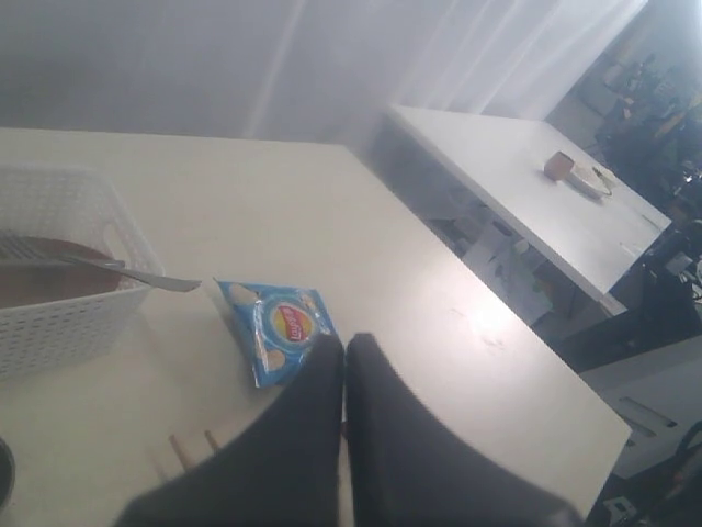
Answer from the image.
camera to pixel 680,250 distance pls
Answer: Depth: 159.8 centimetres.
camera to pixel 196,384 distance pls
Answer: Depth: 48.7 centimetres.
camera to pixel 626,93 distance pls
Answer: Depth: 283.6 centimetres.
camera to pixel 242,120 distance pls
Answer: Depth: 116.5 centimetres.
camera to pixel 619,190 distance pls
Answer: Depth: 227.2 centimetres.
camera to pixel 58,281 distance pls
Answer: Depth: 44.9 centimetres.
